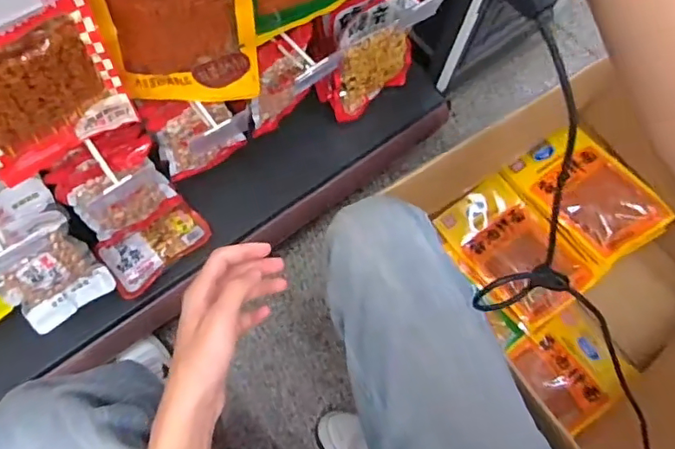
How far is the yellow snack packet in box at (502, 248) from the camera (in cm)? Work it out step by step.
Opposite edges: (455, 202), (561, 304)
Real size ≈ 27.3 cm
Size in the image = √((561 - 455)² + (304 - 202)²) = 147 px
Focal length ≈ 530 px
Depth = focal length · real size / size in the image = 530 · 27.3 / 147 = 98.4 cm
